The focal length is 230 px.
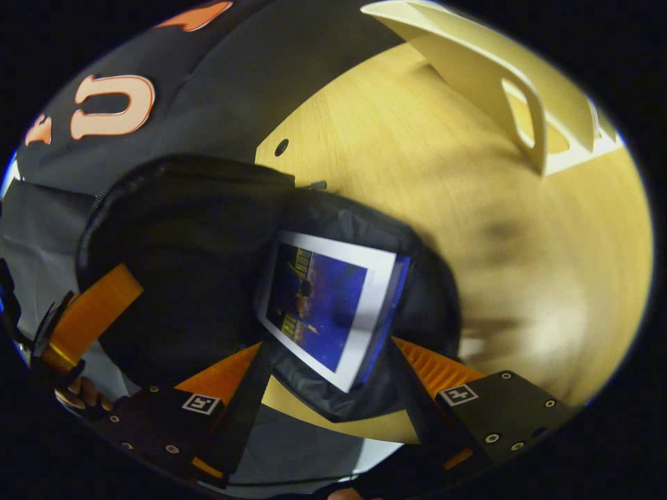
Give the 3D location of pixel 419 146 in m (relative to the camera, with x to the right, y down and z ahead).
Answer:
(0.108, -0.145, 0.235)

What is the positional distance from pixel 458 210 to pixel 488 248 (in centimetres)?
5.3

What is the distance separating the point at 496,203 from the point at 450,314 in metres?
0.126

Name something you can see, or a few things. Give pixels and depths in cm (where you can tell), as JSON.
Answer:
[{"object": "black schoolbag", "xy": [185, 228]}, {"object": "wooden table", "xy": [429, 194], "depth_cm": 22.1}, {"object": "bookshelf", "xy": [497, 76]}]

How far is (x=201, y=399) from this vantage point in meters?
0.058

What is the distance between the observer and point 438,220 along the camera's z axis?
0.684 feet

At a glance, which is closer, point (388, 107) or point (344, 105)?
point (388, 107)

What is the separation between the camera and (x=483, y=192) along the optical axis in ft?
0.575

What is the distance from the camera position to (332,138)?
358 mm

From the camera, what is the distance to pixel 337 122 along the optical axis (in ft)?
1.173

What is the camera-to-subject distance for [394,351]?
0.127m

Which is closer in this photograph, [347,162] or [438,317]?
[438,317]

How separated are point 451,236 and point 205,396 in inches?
9.11

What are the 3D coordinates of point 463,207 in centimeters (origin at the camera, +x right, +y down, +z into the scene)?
(12.9, -4.8, 19.0)

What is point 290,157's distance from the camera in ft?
1.470

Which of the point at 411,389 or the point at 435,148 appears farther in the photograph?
the point at 435,148

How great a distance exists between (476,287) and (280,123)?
24.81 inches

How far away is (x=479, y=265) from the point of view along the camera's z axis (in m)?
0.171
